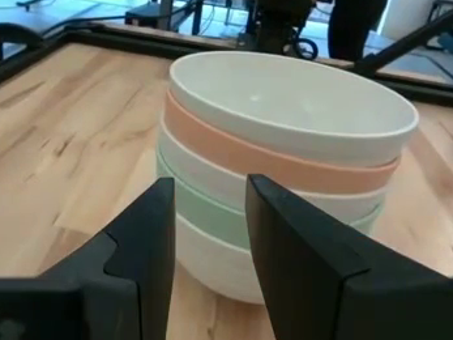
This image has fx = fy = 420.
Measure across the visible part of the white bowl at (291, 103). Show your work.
Real size ~ 13.8 cm
Opposite edges: (169, 71), (408, 138)
Apparent size = sqrt((408 - 169)**2 + (138 - 71)**2) = 248 px
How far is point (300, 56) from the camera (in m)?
0.73
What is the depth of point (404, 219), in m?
0.40
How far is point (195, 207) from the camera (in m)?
0.23
